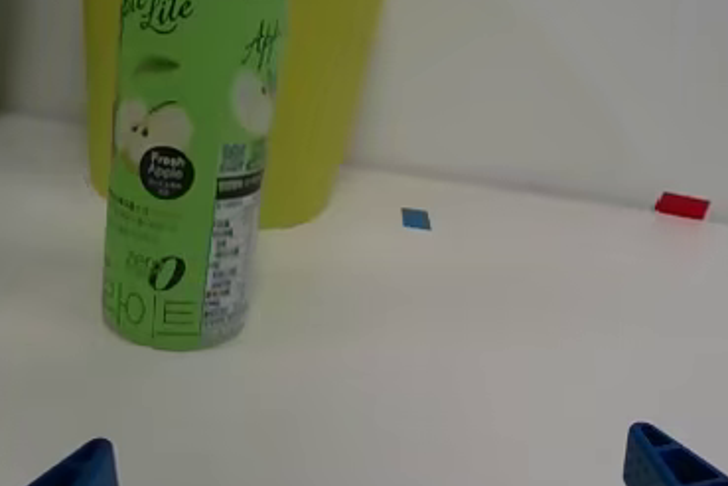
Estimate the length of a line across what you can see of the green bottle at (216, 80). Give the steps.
Physical size ≈ 6.0 cm
Edges: (118, 74), (276, 84)
Size in the image = √((276 − 118)² + (84 − 74)²) = 158 px
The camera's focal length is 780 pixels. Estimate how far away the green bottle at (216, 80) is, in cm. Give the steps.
Distance = focal length × physical size ÷ size in the image = 780 × 6.0 ÷ 158 = 29.6 cm
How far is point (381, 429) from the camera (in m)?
0.304
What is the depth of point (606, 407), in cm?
34.9
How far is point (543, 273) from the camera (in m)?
0.488
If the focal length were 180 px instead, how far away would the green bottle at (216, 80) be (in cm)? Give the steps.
Distance = focal length × physical size ÷ size in the image = 180 × 6.0 ÷ 158 = 6.8 cm
